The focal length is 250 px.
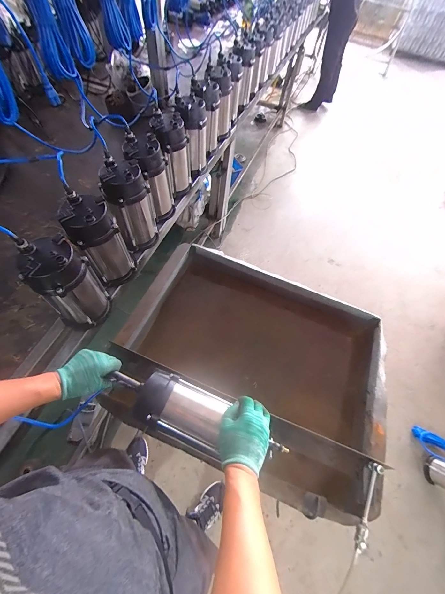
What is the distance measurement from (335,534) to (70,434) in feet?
4.19

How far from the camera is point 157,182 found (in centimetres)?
80.0

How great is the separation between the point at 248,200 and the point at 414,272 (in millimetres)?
1403

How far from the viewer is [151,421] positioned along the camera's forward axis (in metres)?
0.53

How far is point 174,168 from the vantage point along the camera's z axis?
90.3 cm

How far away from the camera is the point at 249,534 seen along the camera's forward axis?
1.120ft

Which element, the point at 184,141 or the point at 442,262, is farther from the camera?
the point at 442,262

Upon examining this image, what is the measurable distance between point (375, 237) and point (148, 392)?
7.213 ft

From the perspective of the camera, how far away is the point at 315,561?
1090 mm

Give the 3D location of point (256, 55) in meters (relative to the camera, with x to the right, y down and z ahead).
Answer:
(0.166, -1.165, 1.212)

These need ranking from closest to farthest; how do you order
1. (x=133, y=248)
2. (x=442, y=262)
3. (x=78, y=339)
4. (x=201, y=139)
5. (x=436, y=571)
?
(x=78, y=339) → (x=133, y=248) → (x=201, y=139) → (x=436, y=571) → (x=442, y=262)

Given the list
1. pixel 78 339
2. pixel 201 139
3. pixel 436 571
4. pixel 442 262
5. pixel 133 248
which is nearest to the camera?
pixel 78 339

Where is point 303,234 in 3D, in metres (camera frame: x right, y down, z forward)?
(0.653, -0.499, 2.015)

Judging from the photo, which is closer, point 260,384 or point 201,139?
point 260,384

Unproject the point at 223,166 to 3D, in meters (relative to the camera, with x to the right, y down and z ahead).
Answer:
(0.005, -0.744, 1.434)

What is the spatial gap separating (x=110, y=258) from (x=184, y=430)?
536 mm

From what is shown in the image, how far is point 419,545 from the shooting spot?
112.1 centimetres

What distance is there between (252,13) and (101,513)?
8.255 ft

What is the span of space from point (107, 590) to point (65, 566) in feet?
0.15

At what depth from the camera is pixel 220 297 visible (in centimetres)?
97.8

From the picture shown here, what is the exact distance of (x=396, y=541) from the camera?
3.734ft

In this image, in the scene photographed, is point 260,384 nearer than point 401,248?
Yes

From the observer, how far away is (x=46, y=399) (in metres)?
0.48
